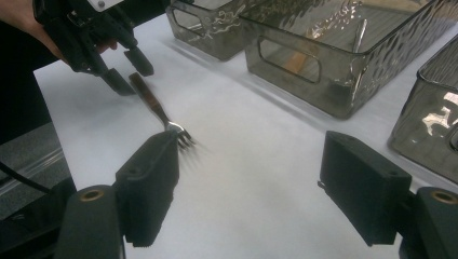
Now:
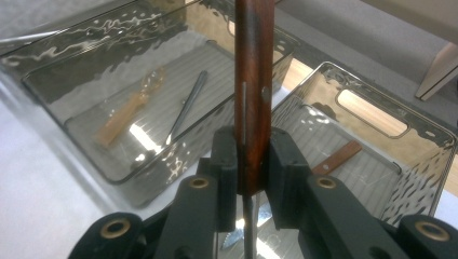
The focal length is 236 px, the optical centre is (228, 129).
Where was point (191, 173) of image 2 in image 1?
[387, 91]
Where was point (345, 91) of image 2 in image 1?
out of view
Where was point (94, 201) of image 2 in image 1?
[296, 116]
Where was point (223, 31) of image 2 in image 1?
out of view
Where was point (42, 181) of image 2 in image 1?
[246, 105]
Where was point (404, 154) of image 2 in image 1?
out of view
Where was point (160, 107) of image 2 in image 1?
hidden
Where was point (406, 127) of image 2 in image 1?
out of view
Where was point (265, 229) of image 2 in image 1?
out of view
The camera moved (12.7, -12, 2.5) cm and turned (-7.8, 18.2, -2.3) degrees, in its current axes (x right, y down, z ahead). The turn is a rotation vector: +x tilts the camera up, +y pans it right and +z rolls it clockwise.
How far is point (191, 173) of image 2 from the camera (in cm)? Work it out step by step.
In image 1: (387, 91)
Lens distortion: small
Corrected for the turn = (387, 91) rotated by (7.8, -18.2, 2.3) degrees = (299, 69)
Disparity in x = 299 - 191 = 108 px
Pixels from centre = 299 - 228 = 71 px
Depth = (focal length · move right - pixels from centre · move ahead) / disparity = (236 · 12.7 - 71 · 2.5) / 108 = (2997.2 - 177.5) / 108 = 2819.7 / 108 = 26.1 cm
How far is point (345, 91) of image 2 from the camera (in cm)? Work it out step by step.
In image 1: out of view, so can't triangulate
Estimated depth ≈ 28.6 cm
